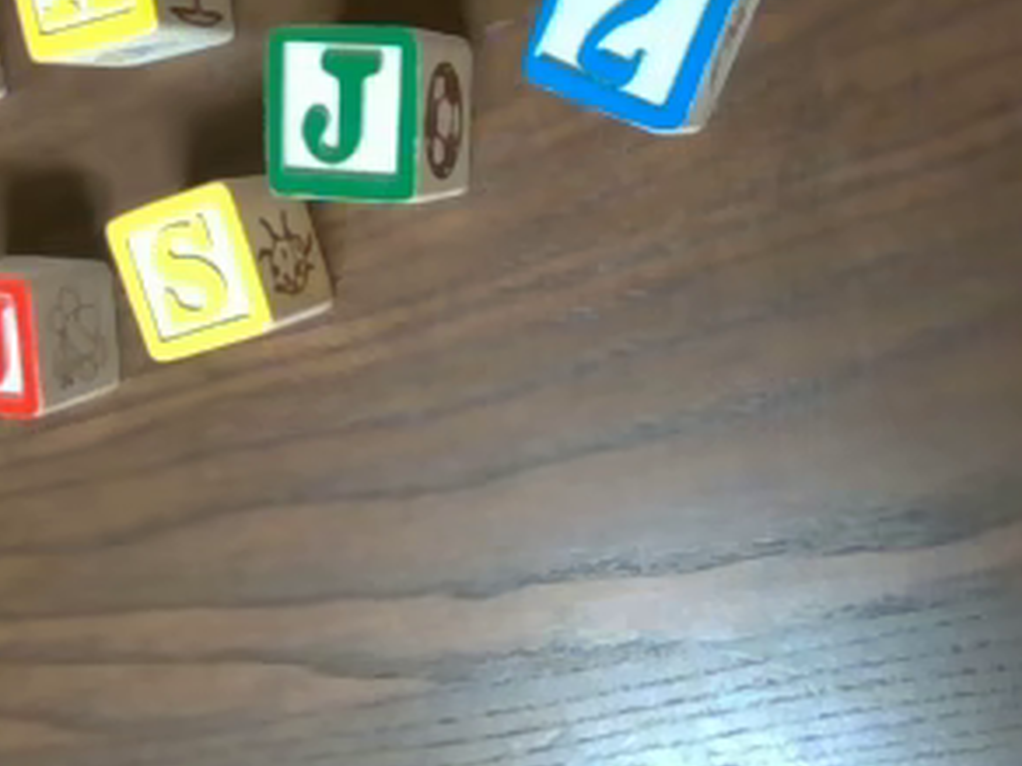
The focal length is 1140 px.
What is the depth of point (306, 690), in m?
0.283
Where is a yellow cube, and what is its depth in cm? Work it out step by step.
Location: (218, 253)
Edges: (128, 297), (313, 232)
Apparent size = sqrt((313 - 128)^2 + (297 - 232)^2) = 196 px
Physical size ≈ 4.0 cm
Distance from the camera = focal length * physical size / apparent size = 1140 * 4.0 / 196 = 23.3 cm
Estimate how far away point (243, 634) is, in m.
0.283
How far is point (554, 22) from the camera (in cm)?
18.8
